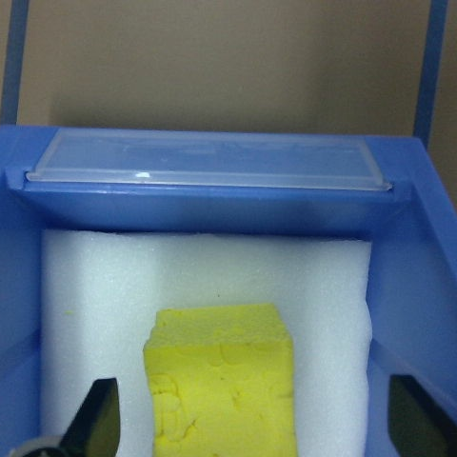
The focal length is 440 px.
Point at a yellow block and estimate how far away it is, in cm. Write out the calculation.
Location: (223, 381)
Endpoints: (149, 384), (292, 379)
Size in pixels = √((292 − 149)² + (384 − 379)²) = 143 px
Real size ≈ 5.5 cm
Distance from the camera = focal length × real size / size in pixels = 440 × 5.5 / 143 = 16.9 cm
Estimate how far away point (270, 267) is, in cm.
22.7
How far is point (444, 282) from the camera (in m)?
0.165
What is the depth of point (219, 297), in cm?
22.6
